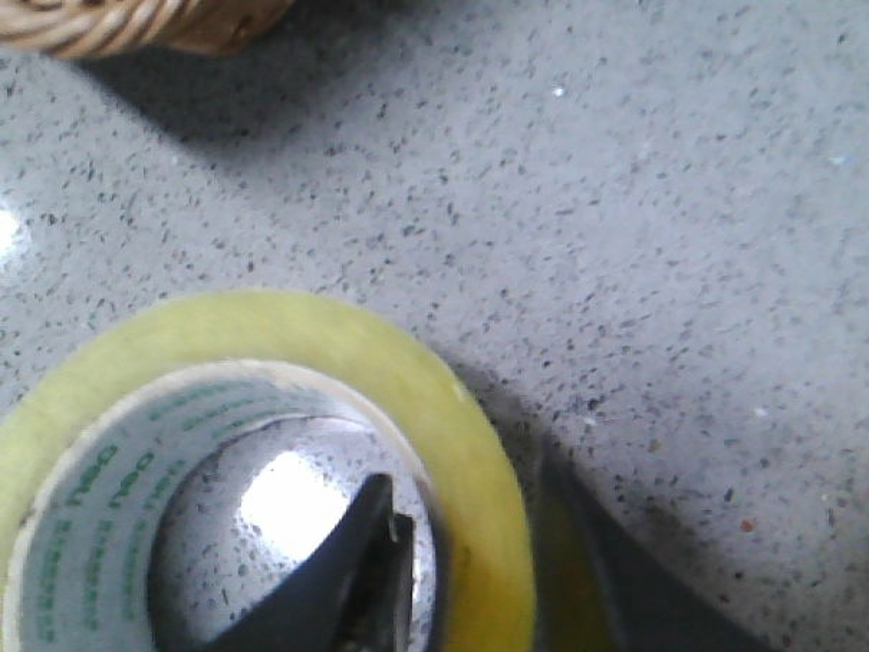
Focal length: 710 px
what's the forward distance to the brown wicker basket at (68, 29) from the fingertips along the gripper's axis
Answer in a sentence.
I'd say 5.3 centimeters.
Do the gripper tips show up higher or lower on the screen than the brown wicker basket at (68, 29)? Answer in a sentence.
The gripper tips are lower in the picture.
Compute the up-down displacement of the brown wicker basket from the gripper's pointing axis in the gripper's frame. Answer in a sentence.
Jog 7.7 centimeters up.
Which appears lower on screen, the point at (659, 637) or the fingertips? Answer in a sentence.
In the picture, the point at (659, 637) appears lower than the fingertips.
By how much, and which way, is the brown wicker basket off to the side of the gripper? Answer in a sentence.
That's 7.9 centimeters left.
